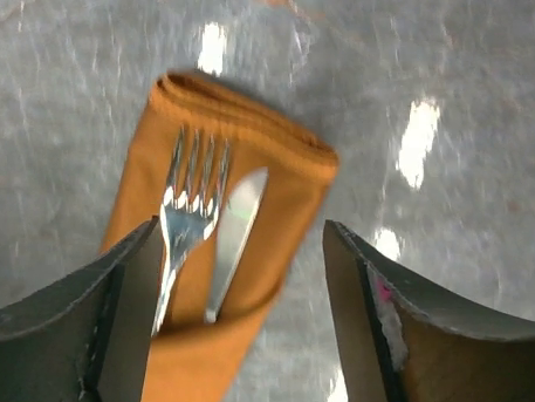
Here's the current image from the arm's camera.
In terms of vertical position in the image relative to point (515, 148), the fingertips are further down.
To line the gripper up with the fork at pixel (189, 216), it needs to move 24 millimetres left.
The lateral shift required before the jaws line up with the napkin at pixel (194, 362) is 24 millimetres left.
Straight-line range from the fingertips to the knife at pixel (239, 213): 55 millimetres.
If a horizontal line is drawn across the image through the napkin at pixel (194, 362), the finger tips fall above it.
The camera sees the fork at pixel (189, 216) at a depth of 206 millimetres.
